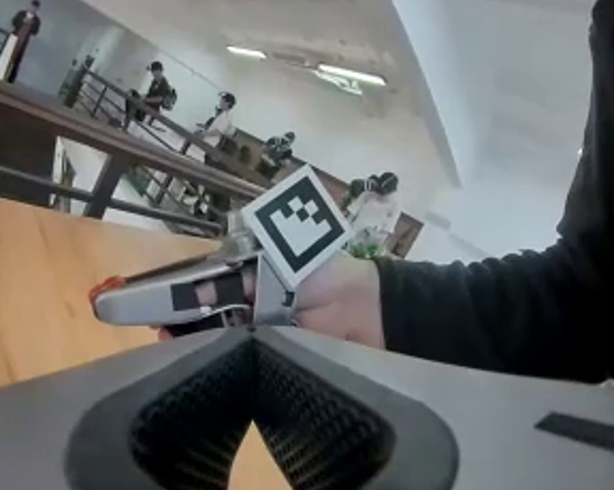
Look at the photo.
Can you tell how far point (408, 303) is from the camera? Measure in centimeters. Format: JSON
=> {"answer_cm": 28.4}
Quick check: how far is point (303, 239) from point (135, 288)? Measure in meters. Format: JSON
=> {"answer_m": 0.127}
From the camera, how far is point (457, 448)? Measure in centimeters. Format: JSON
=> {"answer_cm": 5.8}
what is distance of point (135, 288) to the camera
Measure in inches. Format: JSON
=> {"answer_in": 8.3}
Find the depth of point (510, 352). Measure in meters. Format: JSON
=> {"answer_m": 0.299}
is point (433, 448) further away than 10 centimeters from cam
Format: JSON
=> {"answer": false}
